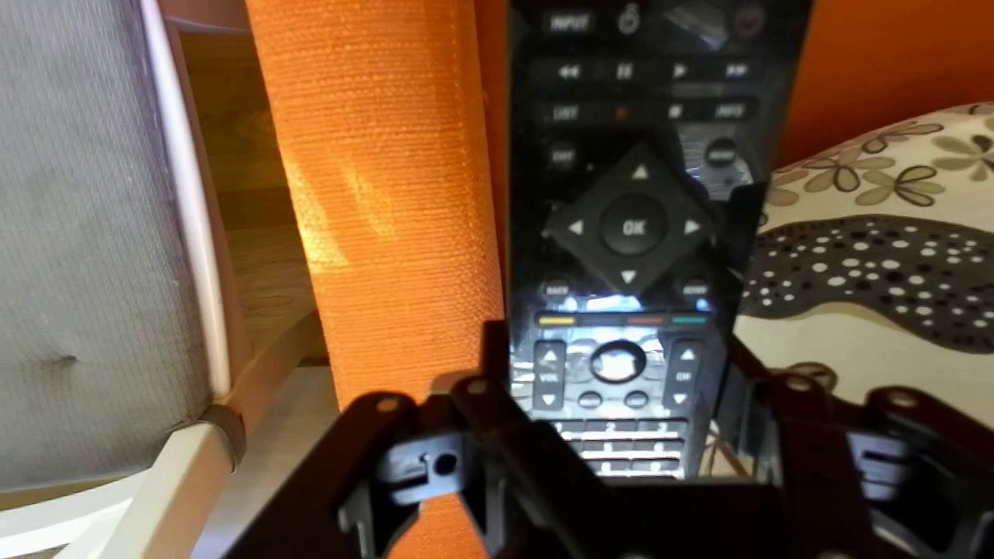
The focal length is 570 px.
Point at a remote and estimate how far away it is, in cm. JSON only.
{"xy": [633, 186], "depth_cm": 12.2}
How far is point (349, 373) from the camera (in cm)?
26.9
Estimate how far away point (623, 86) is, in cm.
11.2
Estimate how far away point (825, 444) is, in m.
0.095
